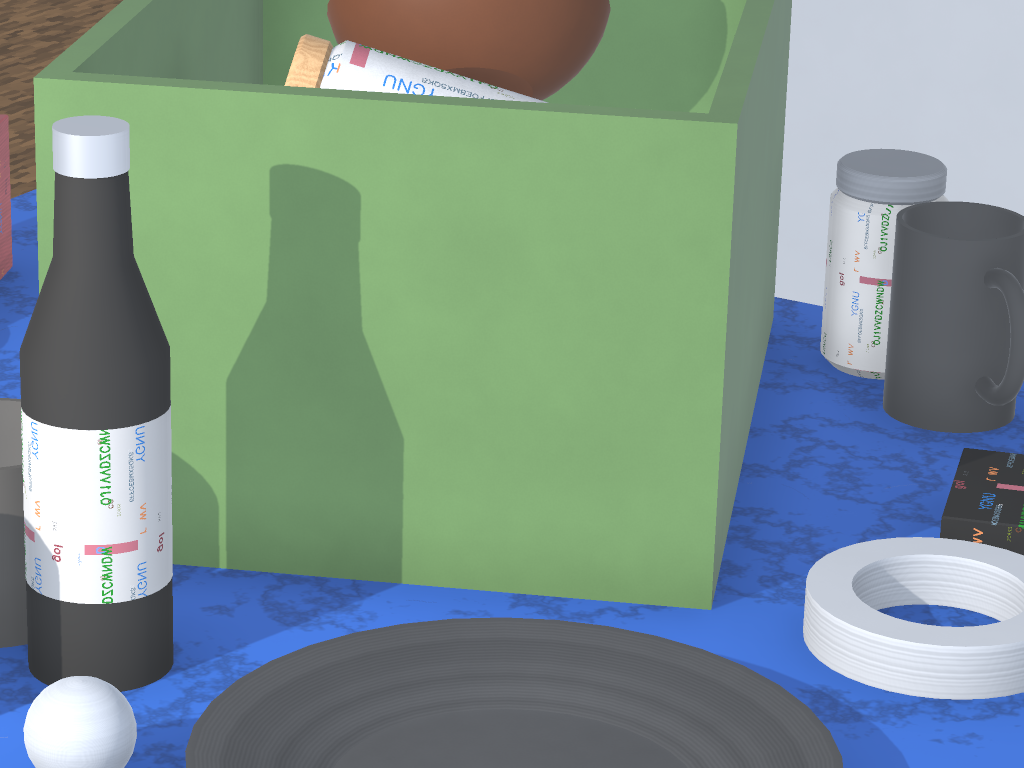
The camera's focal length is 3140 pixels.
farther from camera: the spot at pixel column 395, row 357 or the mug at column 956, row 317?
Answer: the mug at column 956, row 317
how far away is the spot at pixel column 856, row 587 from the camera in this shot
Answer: 4.5 ft
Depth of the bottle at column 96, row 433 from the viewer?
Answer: 4.1 ft
